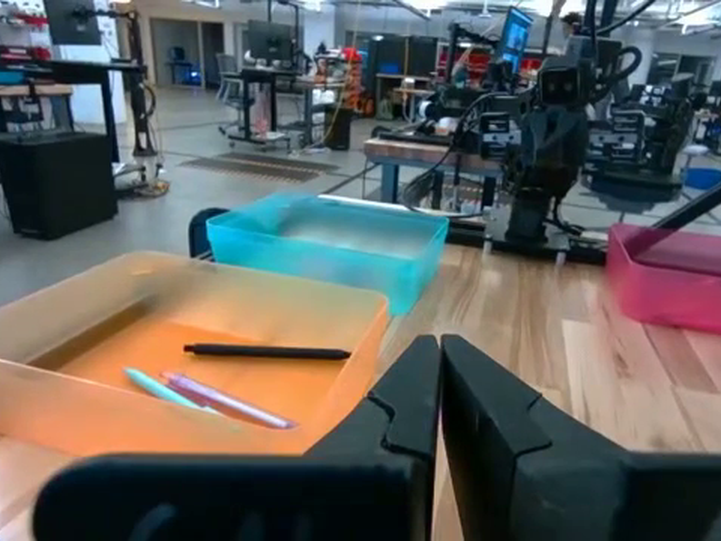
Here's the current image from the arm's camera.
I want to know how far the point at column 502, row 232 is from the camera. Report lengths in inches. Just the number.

29.2

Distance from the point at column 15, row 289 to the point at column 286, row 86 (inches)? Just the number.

127.3

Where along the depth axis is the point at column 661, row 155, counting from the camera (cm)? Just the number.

178.1

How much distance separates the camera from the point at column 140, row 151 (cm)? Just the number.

420.3

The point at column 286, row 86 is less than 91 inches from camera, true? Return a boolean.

false

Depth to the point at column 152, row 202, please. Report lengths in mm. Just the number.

3739

